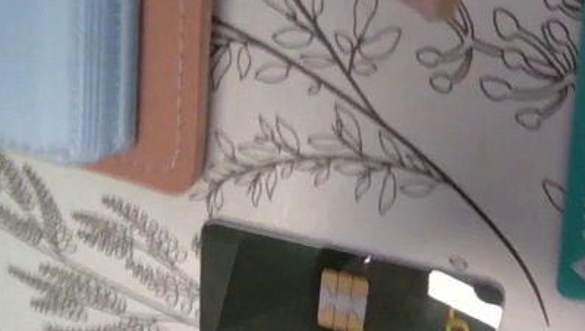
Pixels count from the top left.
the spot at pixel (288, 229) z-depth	109 mm.
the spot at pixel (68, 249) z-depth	128 mm.
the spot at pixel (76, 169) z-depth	122 mm.
